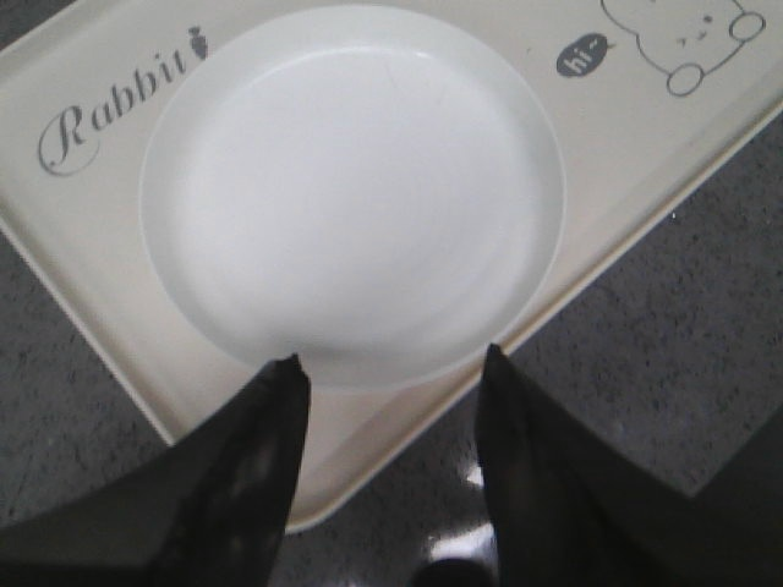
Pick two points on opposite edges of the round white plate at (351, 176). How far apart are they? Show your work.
Actual span ≈ 18.1 cm
Opposite edges: (155, 130), (551, 260)
Span in pixels = √((551 - 155)² + (260 - 130)²) = 417 px
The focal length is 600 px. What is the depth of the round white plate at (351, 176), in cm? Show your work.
Depth = focal length · actual span / span in pixels = 600 · 18.1 / 417 = 26.0 cm
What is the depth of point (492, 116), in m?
0.281
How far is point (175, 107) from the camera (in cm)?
26.8
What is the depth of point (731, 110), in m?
0.289
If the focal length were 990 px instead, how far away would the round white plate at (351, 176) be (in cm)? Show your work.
Depth = focal length · actual span / span in pixels = 990 · 18.1 / 417 = 43.0 cm
